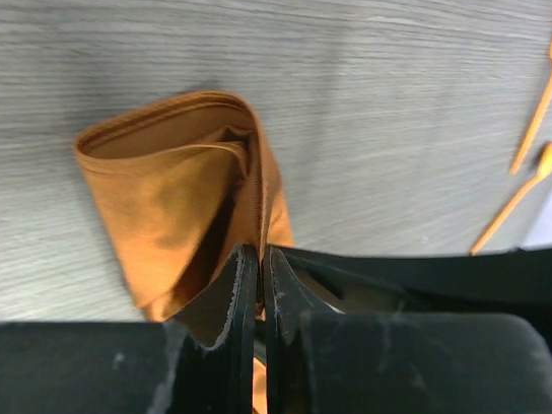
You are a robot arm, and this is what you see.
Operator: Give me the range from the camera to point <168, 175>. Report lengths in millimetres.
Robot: Roughly 163 millimetres.
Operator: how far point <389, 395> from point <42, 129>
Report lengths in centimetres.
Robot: Roughly 14.7 centimetres.
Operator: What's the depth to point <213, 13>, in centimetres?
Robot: Roughly 15.5 centimetres.
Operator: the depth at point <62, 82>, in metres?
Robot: Roughly 0.134 metres.
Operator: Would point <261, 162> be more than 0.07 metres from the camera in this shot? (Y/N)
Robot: Y.
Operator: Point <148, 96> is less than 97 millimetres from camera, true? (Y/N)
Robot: N.
